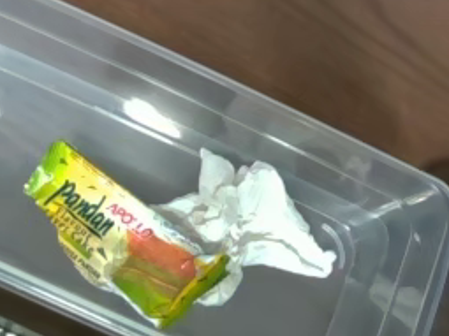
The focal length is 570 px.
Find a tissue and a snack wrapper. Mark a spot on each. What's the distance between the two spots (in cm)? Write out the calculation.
Tissue: pixel (247, 224), depth ≈ 34.0 cm
Snack wrapper: pixel (132, 255), depth ≈ 33.5 cm
Difference across the image ≈ 7.0 cm
Depth difference = 34.0 - 33.5 = 0.5 cm
Distance = √(difference across the image² + depth difference²) = √(7.0² + 0.5²) = 7.0 cm
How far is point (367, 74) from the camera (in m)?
0.42
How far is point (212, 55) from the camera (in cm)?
41.0
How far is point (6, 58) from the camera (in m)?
0.37
